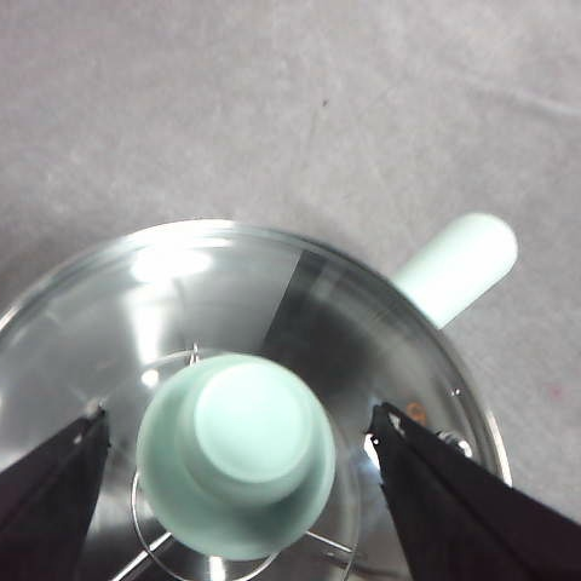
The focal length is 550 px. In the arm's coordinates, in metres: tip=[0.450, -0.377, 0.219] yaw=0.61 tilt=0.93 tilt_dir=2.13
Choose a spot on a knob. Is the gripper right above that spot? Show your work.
Knob: at (239, 454)
Spot straight below the gripper: (246, 423)
Gap right in the picture ≈ -0.002 m
Gap up in the picture ≈ -0.008 m
Picture right, in the arm's axes = (cos(yaw), sin(yaw)) = (cos(0.61), sin(0.61)) = (0.820, 0.573)
Picture up, in the arm's axes = (-sin(yaw), cos(yaw)) = (-0.573, 0.820)
Move = gap right · picture right + gap up · picture up = -0.002 · (0.820, 0.573) + (-0.008) · (-0.573, 0.820) = (0.003, -0.008) m
Target = tip + move = (0.450, -0.377) + (0.003, -0.008) = (0.453, -0.385) m
Length of the move = √(0.003² + (-0.008)²) = 0.009 m
Lined up (within 0.02 m)? 0.009 < 0.02, so yes
